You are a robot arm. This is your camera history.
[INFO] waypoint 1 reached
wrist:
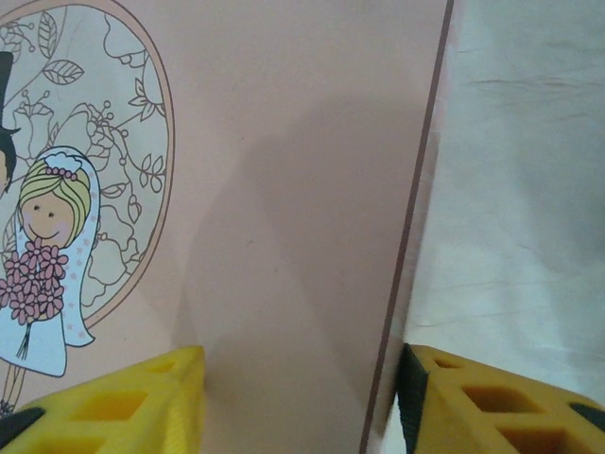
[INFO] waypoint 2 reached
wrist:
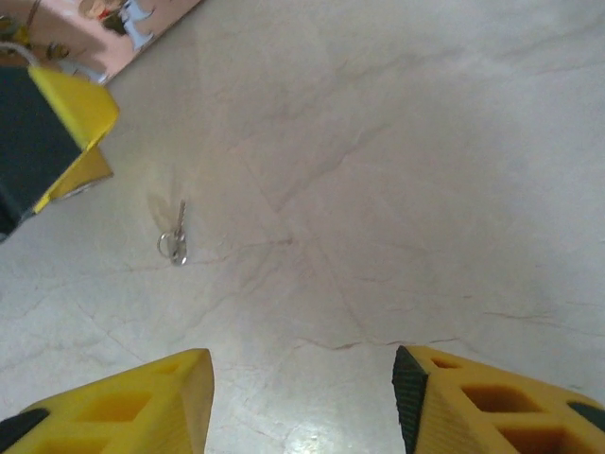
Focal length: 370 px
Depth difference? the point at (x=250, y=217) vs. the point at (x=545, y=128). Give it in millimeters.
approximately 40 mm
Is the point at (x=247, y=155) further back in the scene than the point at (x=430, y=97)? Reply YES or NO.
YES
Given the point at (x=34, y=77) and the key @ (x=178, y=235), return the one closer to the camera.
the point at (x=34, y=77)
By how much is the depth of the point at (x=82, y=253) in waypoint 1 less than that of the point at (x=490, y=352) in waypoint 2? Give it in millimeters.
34 mm
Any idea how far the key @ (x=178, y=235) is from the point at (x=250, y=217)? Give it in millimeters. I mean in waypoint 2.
approximately 44 mm
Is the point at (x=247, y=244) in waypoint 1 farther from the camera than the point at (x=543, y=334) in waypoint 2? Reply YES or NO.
NO
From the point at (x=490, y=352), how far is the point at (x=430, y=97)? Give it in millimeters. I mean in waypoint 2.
approximately 108 mm
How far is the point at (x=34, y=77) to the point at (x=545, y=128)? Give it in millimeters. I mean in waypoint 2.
approximately 198 mm
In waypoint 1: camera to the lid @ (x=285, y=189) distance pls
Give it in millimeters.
approximately 98 mm
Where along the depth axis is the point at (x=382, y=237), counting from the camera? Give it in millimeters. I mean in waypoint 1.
approximately 91 mm
